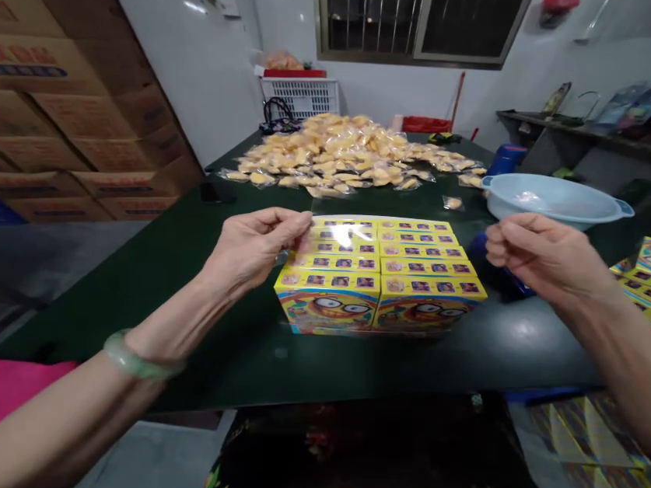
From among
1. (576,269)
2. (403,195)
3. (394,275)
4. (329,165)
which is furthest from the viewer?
(329,165)

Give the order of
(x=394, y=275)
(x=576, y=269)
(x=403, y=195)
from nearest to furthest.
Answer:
1. (x=576, y=269)
2. (x=394, y=275)
3. (x=403, y=195)

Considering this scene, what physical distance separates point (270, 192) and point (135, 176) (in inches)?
50.60

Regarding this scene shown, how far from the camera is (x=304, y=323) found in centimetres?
33.1

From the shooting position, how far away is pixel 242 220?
23.3 centimetres

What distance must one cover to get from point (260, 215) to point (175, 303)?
0.113 meters

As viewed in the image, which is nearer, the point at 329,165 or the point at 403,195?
the point at 403,195

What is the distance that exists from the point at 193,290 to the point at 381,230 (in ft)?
0.706

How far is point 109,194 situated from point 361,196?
5.883 feet

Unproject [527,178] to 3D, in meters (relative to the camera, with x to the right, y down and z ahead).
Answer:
(0.600, -0.258, 0.635)

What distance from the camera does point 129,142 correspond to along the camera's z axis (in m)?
1.373

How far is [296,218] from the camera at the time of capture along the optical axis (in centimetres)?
23.4

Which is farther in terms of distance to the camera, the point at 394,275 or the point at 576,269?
the point at 394,275

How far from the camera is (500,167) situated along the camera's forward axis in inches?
29.22

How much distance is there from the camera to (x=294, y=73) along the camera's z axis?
1256 mm

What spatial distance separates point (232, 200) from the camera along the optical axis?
703 millimetres

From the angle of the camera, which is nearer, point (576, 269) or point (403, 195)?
point (576, 269)

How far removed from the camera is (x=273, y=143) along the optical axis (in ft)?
3.056

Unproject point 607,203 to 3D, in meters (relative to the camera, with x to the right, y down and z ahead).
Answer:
(0.667, -0.125, 0.485)

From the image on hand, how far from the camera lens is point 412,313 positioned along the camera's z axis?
10.51 inches

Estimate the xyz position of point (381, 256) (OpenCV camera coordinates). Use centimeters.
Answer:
(6.5, 1.8, 27.7)

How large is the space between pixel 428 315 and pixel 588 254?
0.540ft

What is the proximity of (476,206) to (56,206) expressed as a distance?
249.2 centimetres
